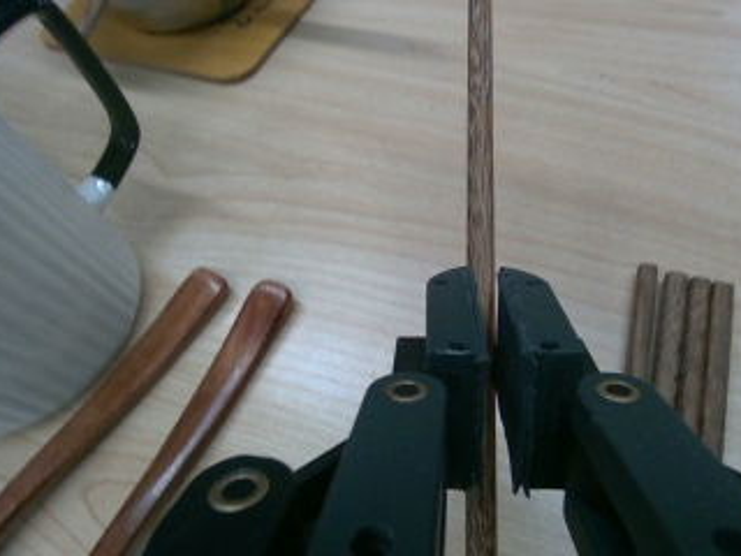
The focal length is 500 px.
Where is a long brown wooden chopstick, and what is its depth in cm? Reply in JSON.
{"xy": [144, 364], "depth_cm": 16.6}
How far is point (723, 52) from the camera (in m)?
0.227
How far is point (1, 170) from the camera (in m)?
0.128
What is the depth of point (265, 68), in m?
0.250
